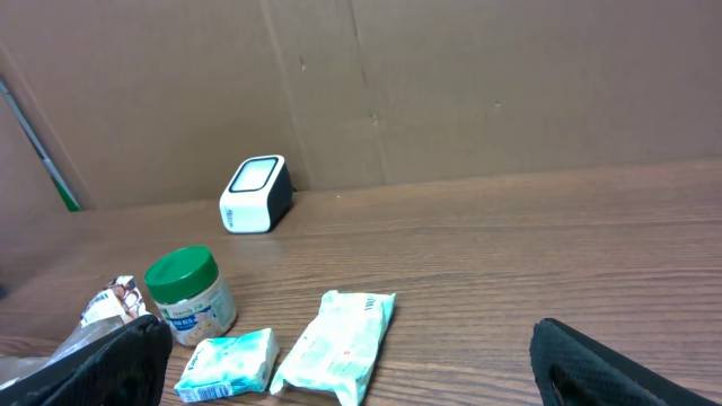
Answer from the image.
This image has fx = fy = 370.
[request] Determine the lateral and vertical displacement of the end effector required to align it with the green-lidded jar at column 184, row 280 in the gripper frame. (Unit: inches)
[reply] 6.5 inches to the left / 5.5 inches down
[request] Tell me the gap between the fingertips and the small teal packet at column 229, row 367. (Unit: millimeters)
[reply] 253 millimeters
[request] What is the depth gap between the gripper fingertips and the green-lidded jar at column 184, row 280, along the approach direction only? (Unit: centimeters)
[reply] 20.9 centimeters
